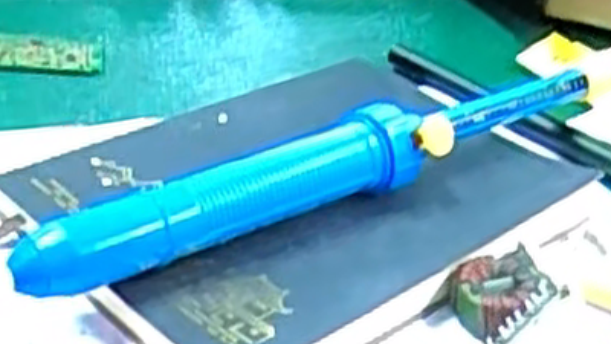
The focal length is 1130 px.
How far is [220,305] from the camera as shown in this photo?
0.384 m

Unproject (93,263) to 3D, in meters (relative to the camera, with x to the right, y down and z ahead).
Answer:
(-0.068, 0.030, 0.365)

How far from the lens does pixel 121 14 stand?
61.5 cm

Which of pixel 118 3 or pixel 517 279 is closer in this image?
pixel 517 279

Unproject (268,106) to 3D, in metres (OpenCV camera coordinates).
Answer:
(-0.018, -0.031, 0.529)

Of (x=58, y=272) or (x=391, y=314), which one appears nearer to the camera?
(x=58, y=272)

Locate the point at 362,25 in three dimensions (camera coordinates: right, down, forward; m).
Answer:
(0.032, -0.083, 0.641)

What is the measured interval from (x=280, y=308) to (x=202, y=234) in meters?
0.037

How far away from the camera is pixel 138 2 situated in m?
0.630

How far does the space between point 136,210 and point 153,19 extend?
0.247 meters

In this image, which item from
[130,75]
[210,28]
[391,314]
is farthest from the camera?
[210,28]

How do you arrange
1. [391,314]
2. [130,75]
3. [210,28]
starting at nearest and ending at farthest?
[391,314] < [130,75] < [210,28]

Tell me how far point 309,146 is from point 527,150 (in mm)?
123

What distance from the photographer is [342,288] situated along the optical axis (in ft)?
1.298

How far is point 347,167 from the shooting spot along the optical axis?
1.409 feet

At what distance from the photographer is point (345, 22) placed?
2.106 feet

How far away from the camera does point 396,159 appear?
0.440 meters

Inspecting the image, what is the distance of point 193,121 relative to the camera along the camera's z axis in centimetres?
48.9

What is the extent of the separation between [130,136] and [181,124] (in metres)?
0.023

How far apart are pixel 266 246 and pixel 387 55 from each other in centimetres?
19.8

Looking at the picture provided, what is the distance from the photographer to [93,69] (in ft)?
1.762

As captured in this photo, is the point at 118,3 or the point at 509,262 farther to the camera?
the point at 118,3

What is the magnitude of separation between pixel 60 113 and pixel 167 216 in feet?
0.418
